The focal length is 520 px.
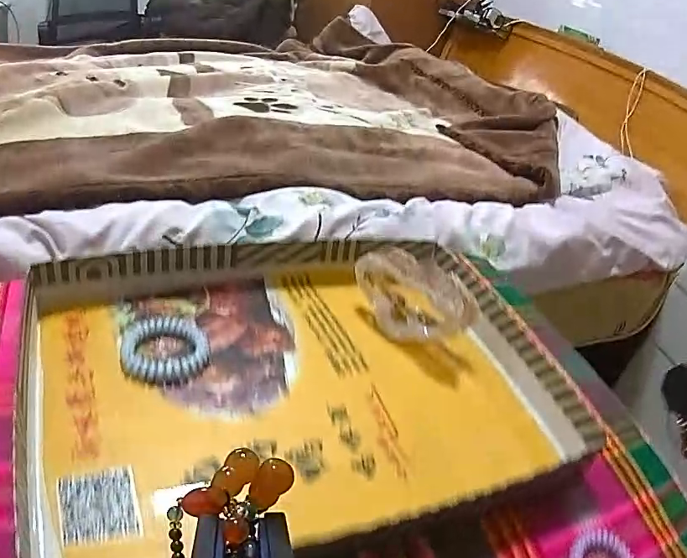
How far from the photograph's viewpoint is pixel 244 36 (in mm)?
2180

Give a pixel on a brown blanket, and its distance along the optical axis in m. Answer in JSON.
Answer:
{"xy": [117, 143], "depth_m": 0.728}

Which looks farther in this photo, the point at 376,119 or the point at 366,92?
the point at 366,92

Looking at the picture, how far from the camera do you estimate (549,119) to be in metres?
1.277

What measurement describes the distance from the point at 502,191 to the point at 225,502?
2.960 feet

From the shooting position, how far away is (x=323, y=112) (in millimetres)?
1130

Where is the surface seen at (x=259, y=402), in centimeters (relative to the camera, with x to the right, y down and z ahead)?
(-4.7, 6.9, 28.2)

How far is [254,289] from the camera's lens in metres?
0.378

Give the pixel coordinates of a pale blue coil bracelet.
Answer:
(165, 351)

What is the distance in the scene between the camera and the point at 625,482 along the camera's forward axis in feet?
1.002

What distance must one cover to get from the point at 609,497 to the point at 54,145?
804mm

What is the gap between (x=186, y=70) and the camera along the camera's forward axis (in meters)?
1.295

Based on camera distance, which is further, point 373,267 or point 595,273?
point 595,273

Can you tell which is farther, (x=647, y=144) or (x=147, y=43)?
(x=147, y=43)

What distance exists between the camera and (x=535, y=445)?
31.2 centimetres

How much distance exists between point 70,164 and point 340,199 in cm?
36.8

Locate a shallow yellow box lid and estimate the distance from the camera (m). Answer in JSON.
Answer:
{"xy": [419, 428], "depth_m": 0.297}

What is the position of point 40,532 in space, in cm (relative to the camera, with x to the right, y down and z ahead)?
(-13.5, 11.1, 18.2)

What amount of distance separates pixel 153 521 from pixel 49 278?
19.4 centimetres

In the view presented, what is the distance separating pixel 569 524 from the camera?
0.864 ft
